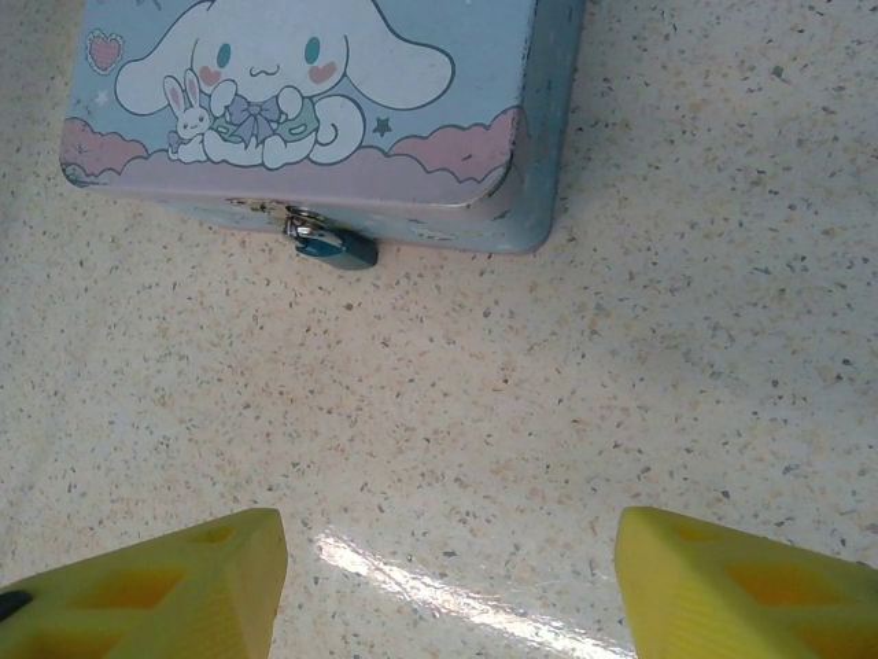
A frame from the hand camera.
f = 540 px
The gap between the jaw tips and the lid is about 0.130 m.
